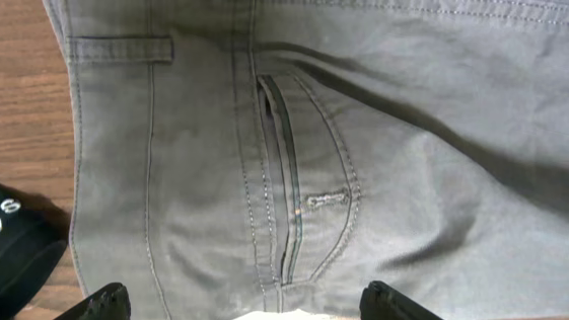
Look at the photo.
tool-frame up/down offset to the grey cloth near (322, 138): 0.027 m up.
left or right the grey cloth near (322, 138): Right.
the grey cloth near (322, 138) distance along gripper axis: 0.064 m.
